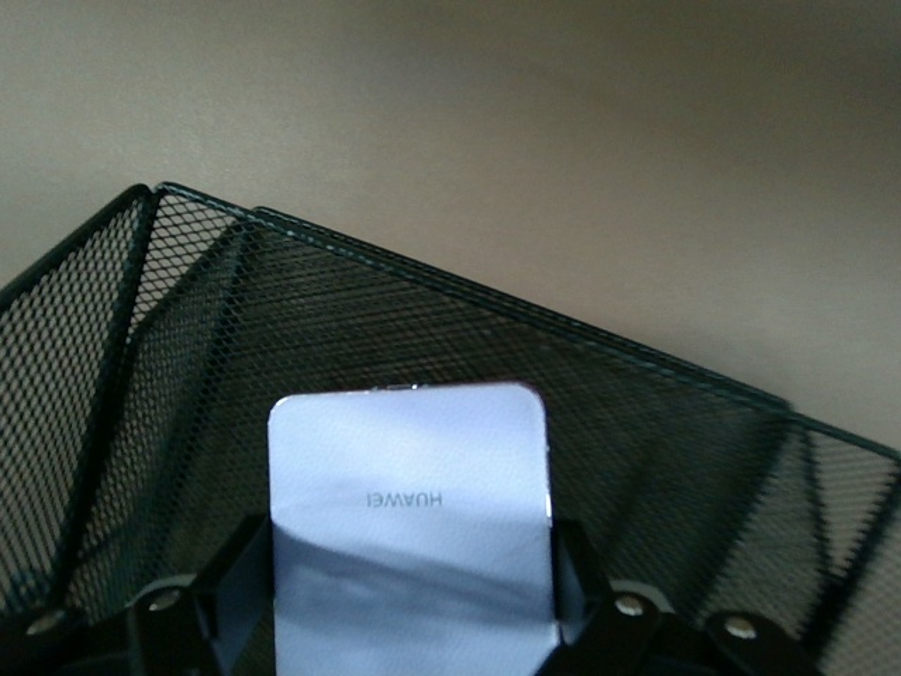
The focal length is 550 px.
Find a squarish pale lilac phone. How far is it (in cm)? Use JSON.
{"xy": [407, 528], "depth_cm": 14.0}
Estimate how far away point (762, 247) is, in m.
0.223
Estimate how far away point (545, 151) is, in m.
0.220
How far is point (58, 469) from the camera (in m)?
0.155
